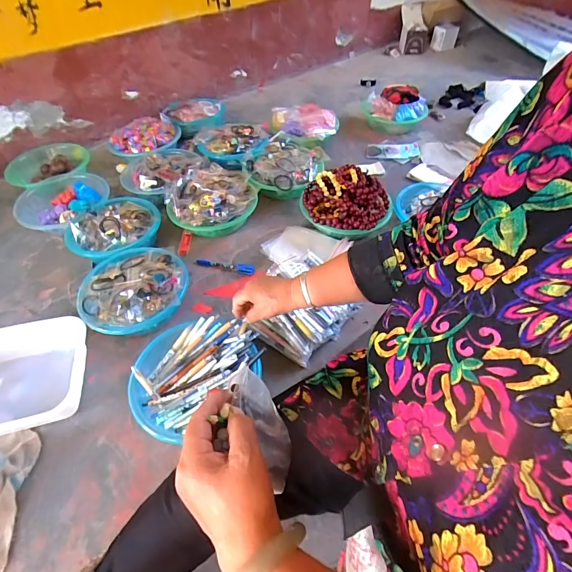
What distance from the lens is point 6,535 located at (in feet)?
1.753

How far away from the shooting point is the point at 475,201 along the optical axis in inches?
9.29

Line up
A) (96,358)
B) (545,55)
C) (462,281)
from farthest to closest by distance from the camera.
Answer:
(545,55) > (96,358) > (462,281)

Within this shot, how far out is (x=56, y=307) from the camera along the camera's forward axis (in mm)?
828

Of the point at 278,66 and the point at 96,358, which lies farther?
the point at 278,66

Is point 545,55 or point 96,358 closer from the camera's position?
point 96,358

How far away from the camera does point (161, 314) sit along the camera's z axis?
71.1cm

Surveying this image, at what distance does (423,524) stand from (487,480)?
67 mm

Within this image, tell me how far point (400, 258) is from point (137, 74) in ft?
4.383

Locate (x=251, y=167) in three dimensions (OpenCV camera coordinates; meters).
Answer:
(-0.101, -0.350, 1.041)

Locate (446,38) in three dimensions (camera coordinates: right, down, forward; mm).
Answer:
(879, -1354, 1922)

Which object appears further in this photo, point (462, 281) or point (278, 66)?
point (278, 66)

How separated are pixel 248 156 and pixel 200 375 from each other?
0.723 m

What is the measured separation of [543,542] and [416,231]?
326 millimetres

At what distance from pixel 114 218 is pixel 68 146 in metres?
0.592

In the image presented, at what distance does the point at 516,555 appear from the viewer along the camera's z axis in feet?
0.578

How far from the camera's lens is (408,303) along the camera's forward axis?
11.49 inches

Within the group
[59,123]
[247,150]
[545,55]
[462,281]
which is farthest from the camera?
[545,55]

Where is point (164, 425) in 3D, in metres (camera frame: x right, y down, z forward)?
(-0.208, 0.239, 0.603)

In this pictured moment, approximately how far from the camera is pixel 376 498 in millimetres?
344

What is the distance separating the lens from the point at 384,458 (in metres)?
0.294

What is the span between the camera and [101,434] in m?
0.633

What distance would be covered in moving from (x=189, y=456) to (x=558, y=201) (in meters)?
0.290
